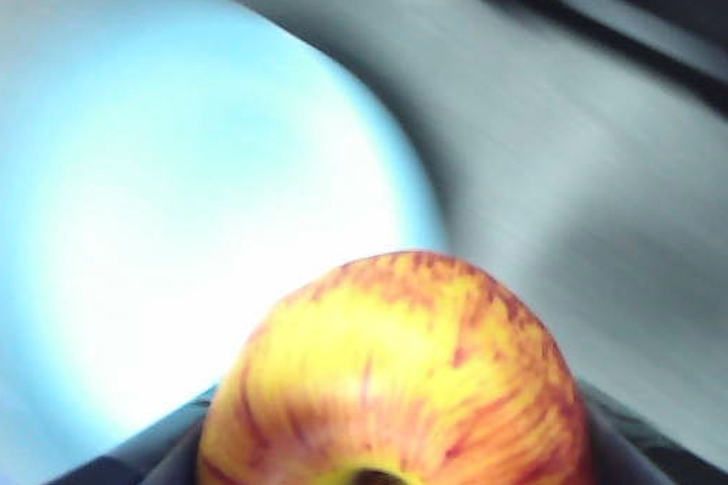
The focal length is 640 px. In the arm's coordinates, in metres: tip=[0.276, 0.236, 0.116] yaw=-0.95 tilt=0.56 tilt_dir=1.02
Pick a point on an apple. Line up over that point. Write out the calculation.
Apple: pixel (396, 434)
Where the gripper would land: (399, 398)
Error right in the picture ≈ 0.010 m
Error up in the picture ≈ -0.002 m
Picture right, in the arm's axes = (cos(yaw), sin(yaw)) = (cos(-0.95), sin(-0.95)) = (0.582, -0.813)
Picture up, in the arm's axes = (-sin(yaw), cos(yaw)) = (0.813, 0.582)
Move = error right * picture right + error up * picture up = 0.010 * (0.582, -0.813) + (-0.002) * (0.813, 0.582) = (0.004, -0.009) m
New position = tip + move = (0.276, 0.236) + (0.004, -0.009) = (0.280, 0.227) m
Length of the move = sqrt(0.004^2 + (-0.009)^2) = 0.010 m
Already lined up (within 0.02 m)? 0.010 < 0.02, so yes
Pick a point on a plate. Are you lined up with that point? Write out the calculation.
Plate: pixel (177, 207)
Where the gripper would land: (399, 398)
Error right in the picture ≈ -0.118 m
Error up in the picture ≈ 0.071 m
Picture right, in the arm's axes = (cos(yaw), sin(yaw)) = (cos(-0.95), sin(-0.95)) = (0.582, -0.813)
Picture up, in the arm's axes = (-sin(yaw), cos(yaw)) = (0.813, 0.582)
Move = error right * picture right + error up * picture up = -0.118 * (0.582, -0.813) + 0.071 * (0.813, 0.582) = (-0.011, 0.137) m
New position = tip + move = (0.276, 0.236) + (-0.011, 0.137) = (0.265, 0.373) m
Length of the move = sqrt((-0.011)^2 + 0.137^2) = 0.137 m
Lined up (within 0.02 m)? 0.137 >= 0.02, so no
